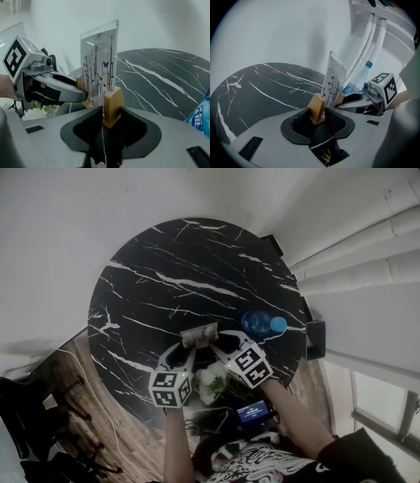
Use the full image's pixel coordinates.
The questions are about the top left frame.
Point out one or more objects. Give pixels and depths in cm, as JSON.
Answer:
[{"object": "panel", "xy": [99, 65], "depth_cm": 10.7}]

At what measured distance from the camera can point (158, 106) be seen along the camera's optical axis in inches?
4.27

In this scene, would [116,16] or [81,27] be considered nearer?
[116,16]

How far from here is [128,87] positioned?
0.17 meters

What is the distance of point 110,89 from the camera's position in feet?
0.34

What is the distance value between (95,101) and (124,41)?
440 mm

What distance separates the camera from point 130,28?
32.5 centimetres

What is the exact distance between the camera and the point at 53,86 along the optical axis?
10.4 cm

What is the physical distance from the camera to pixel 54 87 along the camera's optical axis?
0.346 feet

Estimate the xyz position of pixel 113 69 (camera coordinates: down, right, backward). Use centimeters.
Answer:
(-1.9, 1.2, -9.4)

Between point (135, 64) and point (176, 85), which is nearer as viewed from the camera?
point (176, 85)

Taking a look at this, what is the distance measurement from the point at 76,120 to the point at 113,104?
0.06 m

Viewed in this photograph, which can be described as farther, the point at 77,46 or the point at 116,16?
the point at 77,46

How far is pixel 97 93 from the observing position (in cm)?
12.4

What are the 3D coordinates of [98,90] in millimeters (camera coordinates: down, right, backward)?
(12, -12, -120)

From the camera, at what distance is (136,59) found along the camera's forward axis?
0.934 ft

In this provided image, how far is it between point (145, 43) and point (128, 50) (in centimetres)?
12.5

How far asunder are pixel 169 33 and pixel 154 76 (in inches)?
12.62
